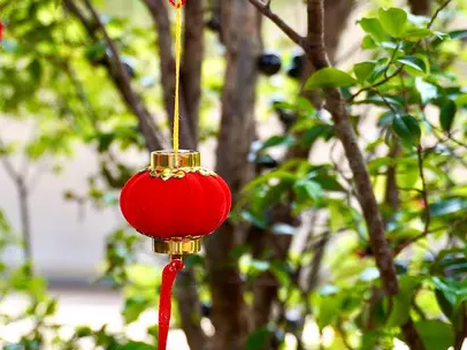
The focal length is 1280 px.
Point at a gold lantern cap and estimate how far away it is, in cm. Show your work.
Location: (175, 159)
Opposite edges: (151, 160), (200, 158)
Span in pixels = sqrt((200 - 151)^2 + (160 - 158)^2) = 49 px
Actual span ≈ 2.9 cm
Distance from the camera = focal length * actual span / span in pixels = 1280 * 2.9 / 49 = 75.8 cm
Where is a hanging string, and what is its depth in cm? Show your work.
Location: (177, 76)
Opposite edges: (175, 159), (178, 1)
Span in pixels = sqrt((178 - 175)^2 + (159 - 1)^2) = 158 px
Actual span ≈ 9.3 cm
Distance from the camera = focal length * actual span / span in pixels = 1280 * 9.3 / 158 = 75.3 cm
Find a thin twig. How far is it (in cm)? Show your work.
Location: (423, 188)
Opposite edges: (419, 144), (428, 229)
Span in pixels = sqrt((428 - 419)^2 + (229 - 144)^2) = 85 px
Actual span ≈ 6.1 cm
Distance from the camera = focal length * actual span / span in pixels = 1280 * 6.1 / 85 = 91.9 cm
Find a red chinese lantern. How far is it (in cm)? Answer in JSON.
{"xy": [175, 215], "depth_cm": 73.7}
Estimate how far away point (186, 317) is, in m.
1.279
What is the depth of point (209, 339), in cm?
130.5
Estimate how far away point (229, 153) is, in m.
1.261
